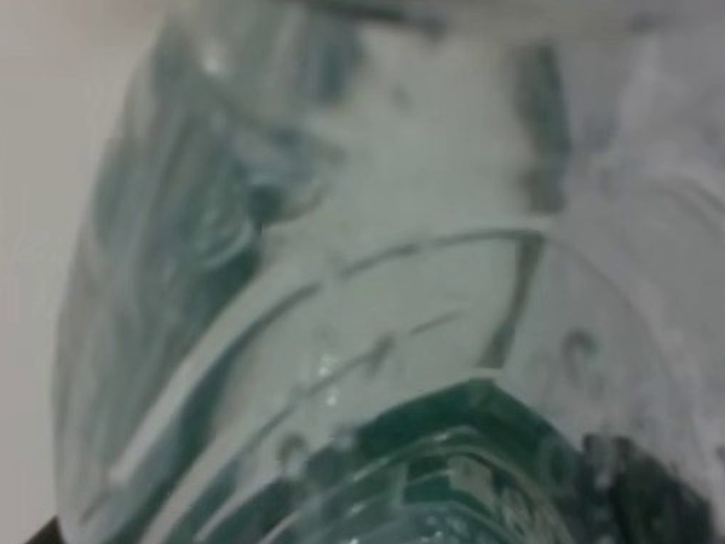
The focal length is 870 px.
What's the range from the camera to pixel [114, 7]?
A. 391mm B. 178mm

B. 178mm

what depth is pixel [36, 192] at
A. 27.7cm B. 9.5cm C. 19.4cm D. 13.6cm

C. 19.4cm

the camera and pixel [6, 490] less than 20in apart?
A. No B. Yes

B. Yes

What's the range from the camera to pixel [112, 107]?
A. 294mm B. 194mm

B. 194mm

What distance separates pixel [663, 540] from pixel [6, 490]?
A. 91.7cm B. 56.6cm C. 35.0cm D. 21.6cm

D. 21.6cm

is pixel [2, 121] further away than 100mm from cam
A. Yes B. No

A. Yes

